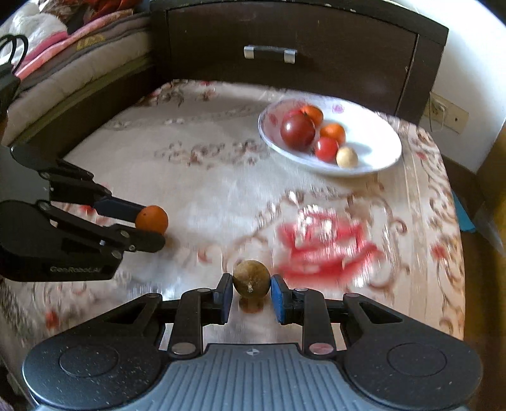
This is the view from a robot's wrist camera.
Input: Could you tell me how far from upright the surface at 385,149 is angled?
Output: 47°
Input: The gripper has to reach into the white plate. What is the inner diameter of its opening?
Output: 174 mm
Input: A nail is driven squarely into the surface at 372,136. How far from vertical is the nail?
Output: 34°
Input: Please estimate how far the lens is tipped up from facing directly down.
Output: 41°
